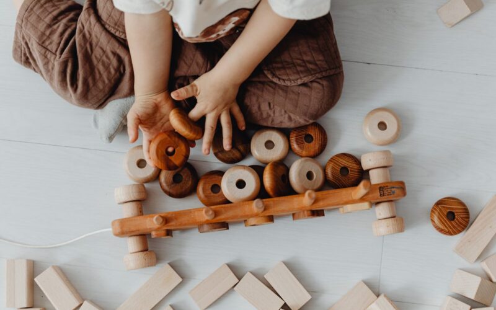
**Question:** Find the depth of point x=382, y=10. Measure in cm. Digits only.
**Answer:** 111

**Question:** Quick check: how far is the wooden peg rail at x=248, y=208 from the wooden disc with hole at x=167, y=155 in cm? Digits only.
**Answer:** 13

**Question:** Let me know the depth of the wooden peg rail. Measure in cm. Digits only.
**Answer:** 99

